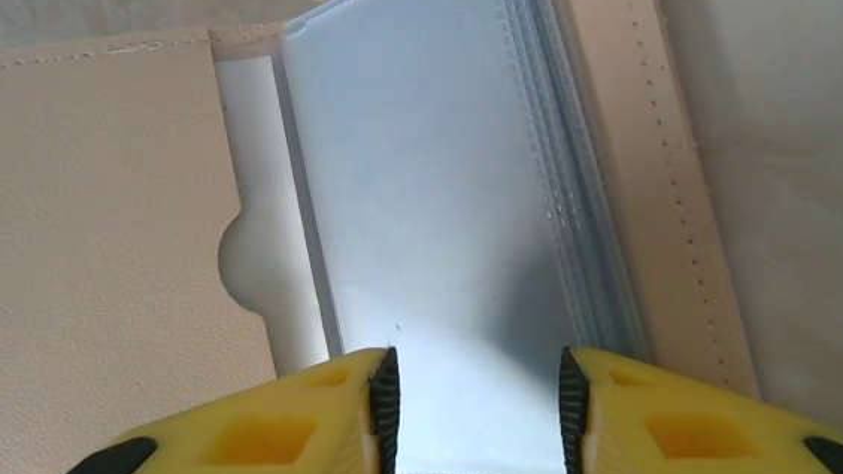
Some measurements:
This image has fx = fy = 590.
Along where the gripper points, the separation between its tips and the card holder at pixel (642, 119) is 0.6 in.
Pointing the fingers straight at the card holder at pixel (642, 119) calls for a shift of 1.0 in to the right and 1.5 in up.
